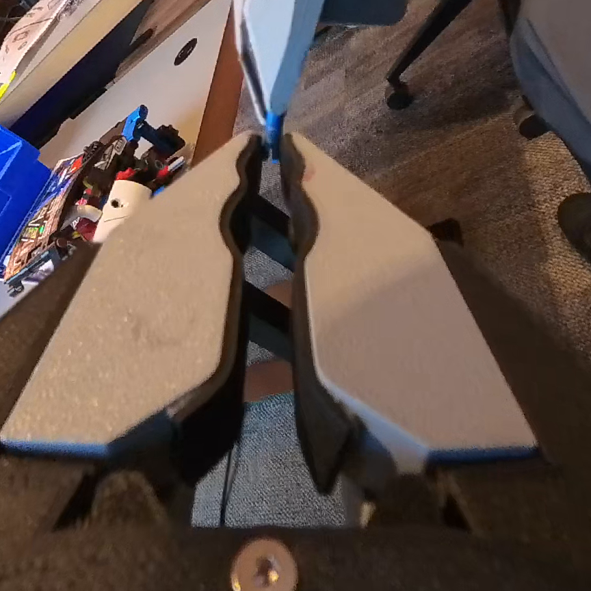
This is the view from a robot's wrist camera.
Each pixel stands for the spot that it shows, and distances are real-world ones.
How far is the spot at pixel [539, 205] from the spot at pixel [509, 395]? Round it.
100 cm
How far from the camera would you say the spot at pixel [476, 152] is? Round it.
111 cm
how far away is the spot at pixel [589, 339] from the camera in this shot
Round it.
84 cm
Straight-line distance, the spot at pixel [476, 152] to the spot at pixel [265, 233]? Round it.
56 cm
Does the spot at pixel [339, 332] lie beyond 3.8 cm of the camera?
Yes
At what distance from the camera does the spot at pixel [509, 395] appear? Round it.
7 cm
